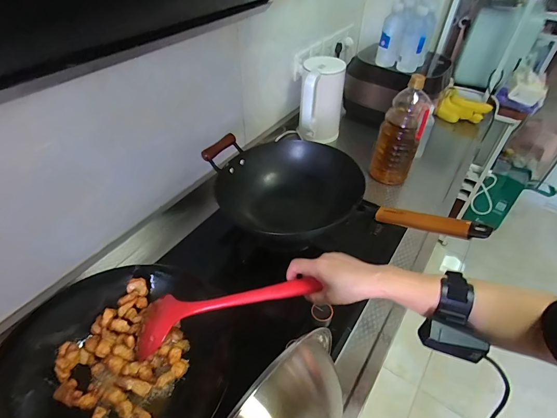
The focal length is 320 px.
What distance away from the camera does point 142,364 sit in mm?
490

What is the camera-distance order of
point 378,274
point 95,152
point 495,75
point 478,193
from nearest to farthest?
1. point 378,274
2. point 95,152
3. point 495,75
4. point 478,193

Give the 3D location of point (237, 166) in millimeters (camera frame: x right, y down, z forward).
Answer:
(-99, -103, 779)

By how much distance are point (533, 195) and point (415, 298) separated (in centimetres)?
171.8

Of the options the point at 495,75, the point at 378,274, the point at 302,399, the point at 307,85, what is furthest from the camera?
the point at 495,75

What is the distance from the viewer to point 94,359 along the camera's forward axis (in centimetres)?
50.7

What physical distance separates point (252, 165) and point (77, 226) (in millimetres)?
413

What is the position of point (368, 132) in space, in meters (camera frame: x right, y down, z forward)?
(0.338, -0.287, 1.225)

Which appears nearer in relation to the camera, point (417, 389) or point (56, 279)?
point (56, 279)

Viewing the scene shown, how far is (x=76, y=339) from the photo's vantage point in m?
0.516

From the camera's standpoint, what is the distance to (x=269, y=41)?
1.055m

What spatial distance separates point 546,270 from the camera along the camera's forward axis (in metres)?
1.937

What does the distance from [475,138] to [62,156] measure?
1312mm

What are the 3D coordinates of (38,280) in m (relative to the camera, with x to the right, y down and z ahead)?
(-0.482, 0.144, 0.653)

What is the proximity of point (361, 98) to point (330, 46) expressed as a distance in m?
0.221

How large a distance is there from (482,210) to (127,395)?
1531 millimetres

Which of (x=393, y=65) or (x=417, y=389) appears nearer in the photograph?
(x=393, y=65)

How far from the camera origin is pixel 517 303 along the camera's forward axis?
1.241ft

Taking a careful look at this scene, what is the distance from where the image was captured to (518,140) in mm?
1980

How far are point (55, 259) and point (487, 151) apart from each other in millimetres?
1497

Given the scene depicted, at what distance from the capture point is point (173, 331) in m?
0.537

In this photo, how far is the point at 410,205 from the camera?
1446 mm
